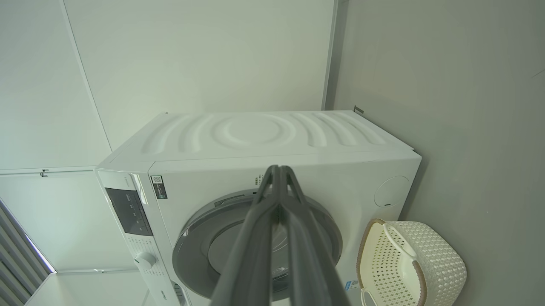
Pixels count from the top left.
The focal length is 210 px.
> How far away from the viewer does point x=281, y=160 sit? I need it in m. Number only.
0.472
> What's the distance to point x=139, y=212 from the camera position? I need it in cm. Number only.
45.2
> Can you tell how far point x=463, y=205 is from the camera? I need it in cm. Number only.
44.7
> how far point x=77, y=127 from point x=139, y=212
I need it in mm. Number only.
764
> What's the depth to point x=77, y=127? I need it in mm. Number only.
901
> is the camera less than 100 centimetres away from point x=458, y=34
yes
